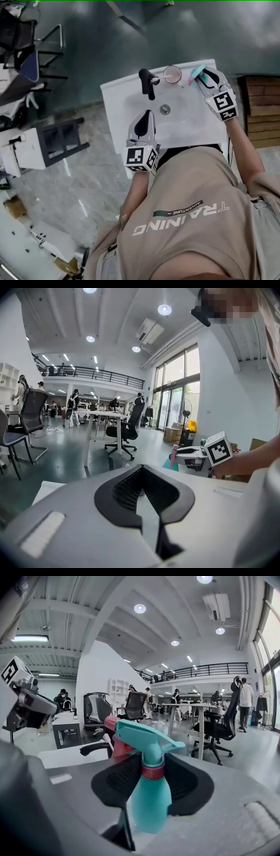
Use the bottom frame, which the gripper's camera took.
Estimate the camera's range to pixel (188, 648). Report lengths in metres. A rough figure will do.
4.46 m.
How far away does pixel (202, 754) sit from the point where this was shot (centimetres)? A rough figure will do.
69 cm.
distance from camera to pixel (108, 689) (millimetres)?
3516 mm.
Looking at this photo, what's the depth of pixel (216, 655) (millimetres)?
3108 mm.
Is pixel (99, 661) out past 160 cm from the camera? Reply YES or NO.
YES.
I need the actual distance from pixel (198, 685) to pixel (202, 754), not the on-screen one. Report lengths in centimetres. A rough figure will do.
552 cm.
